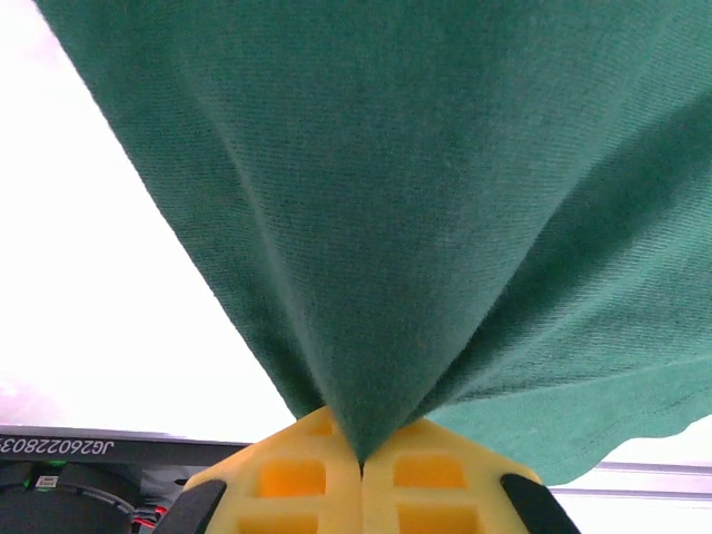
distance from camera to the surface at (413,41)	7.1 cm.
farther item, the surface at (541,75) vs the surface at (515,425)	The surface at (515,425).
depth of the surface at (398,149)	7.4 cm.
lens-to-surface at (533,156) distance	8.0 cm.
